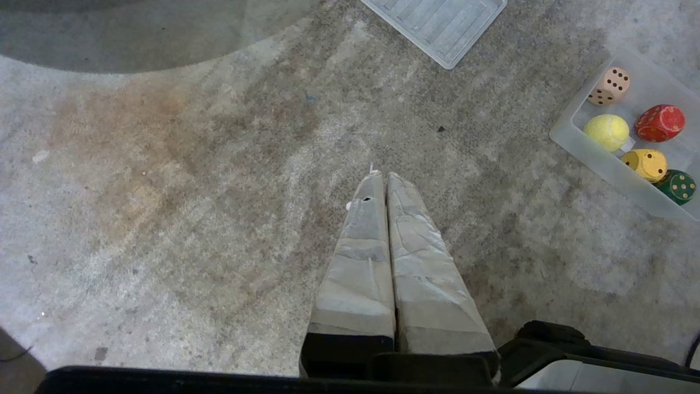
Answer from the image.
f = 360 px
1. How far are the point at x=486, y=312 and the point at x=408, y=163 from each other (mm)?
Roughly 287 mm.
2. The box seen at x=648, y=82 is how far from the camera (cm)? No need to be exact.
About 60 cm from the camera.
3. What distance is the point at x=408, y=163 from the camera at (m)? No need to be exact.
Maybe 0.62 m.
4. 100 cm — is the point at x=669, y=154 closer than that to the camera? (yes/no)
yes
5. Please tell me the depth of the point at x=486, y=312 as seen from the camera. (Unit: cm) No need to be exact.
60 cm, roughly.
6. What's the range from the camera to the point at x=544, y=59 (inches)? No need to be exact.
Somewhere near 26 in.
